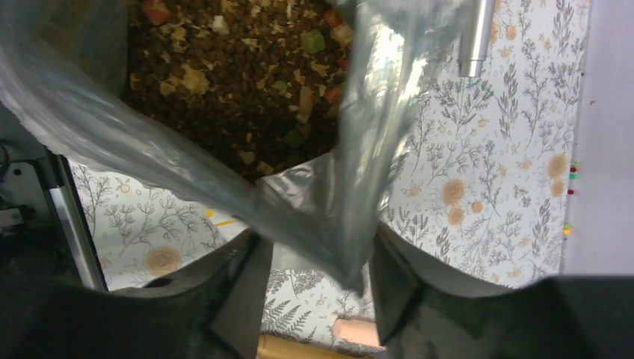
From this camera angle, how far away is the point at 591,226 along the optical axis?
548mm

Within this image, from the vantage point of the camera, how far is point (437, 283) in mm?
73

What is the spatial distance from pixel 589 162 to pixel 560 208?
8.7cm

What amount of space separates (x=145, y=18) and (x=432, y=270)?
223 millimetres

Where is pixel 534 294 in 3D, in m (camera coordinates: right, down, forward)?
(0.025, 0.013, 0.037)

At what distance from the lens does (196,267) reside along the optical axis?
8.6cm

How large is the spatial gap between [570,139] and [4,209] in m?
0.757

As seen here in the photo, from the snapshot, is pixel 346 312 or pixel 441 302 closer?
pixel 441 302

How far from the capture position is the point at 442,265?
0.090 metres

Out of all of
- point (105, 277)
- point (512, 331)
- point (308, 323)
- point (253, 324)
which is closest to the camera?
point (512, 331)

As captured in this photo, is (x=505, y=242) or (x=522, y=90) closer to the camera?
(x=522, y=90)

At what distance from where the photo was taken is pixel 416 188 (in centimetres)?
46.0

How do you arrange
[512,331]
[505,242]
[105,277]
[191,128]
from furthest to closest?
[505,242] → [105,277] → [191,128] → [512,331]

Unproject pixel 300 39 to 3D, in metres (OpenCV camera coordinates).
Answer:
(-0.015, -0.106, 0.238)

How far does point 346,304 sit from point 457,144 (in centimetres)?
28.1

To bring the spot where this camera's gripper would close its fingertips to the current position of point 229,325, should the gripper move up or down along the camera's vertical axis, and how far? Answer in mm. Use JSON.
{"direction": "down", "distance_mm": 18}

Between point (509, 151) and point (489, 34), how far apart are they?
0.181 m

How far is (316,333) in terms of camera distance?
47.0 cm

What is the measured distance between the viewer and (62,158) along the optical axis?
33.1 centimetres

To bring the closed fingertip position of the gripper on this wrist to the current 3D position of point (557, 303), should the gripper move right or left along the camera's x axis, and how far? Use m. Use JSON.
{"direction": "right", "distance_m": 0.025}

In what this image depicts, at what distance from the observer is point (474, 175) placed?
48.4cm

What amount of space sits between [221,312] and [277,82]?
0.206 m

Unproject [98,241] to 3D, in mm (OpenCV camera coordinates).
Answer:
(-248, 66, 358)

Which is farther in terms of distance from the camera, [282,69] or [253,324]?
[282,69]

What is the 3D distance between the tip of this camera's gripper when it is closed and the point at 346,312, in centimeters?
37.1

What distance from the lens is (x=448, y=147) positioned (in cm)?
45.9

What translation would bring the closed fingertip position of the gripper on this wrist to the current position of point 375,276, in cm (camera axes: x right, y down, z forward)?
(2.2, 1.6, -2.9)
